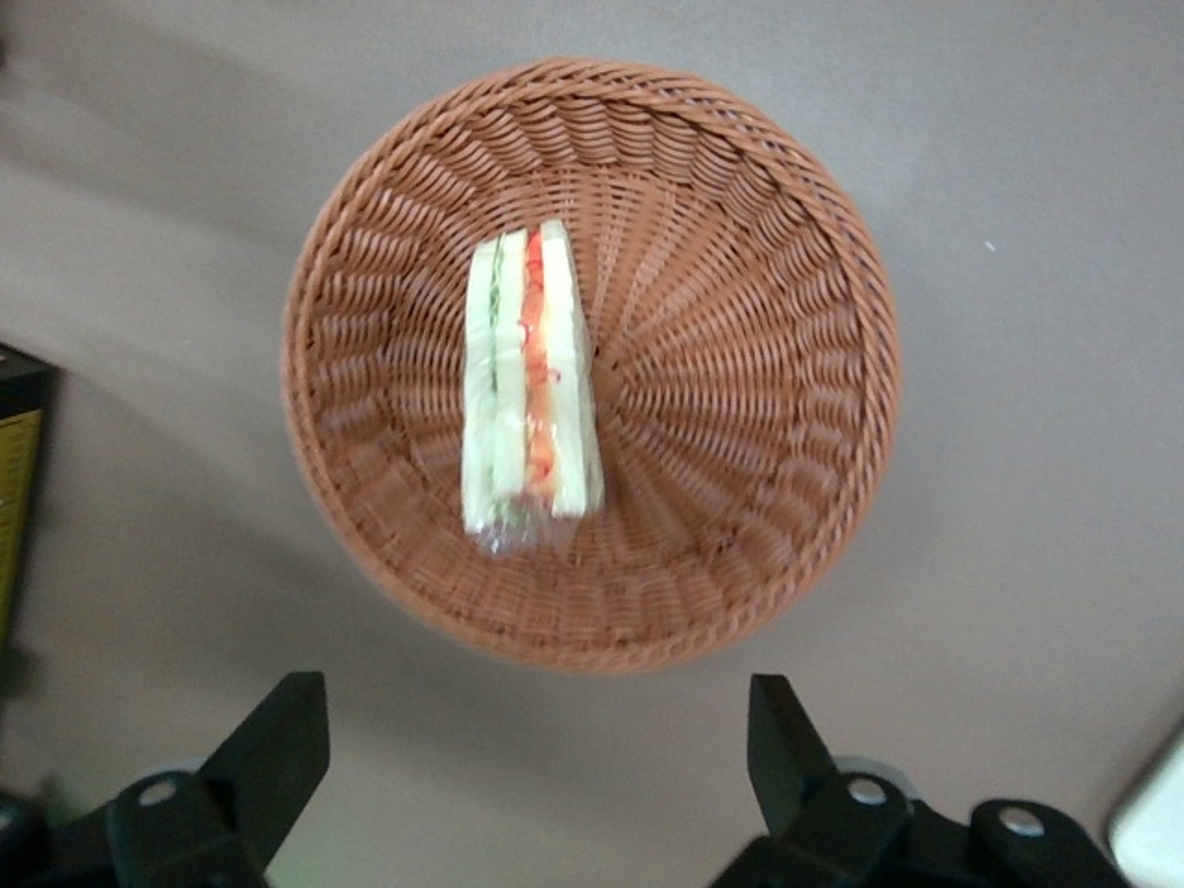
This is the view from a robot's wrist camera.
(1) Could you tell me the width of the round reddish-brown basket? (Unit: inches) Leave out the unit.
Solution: 11.4
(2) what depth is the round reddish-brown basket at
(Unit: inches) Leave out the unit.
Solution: 14.3
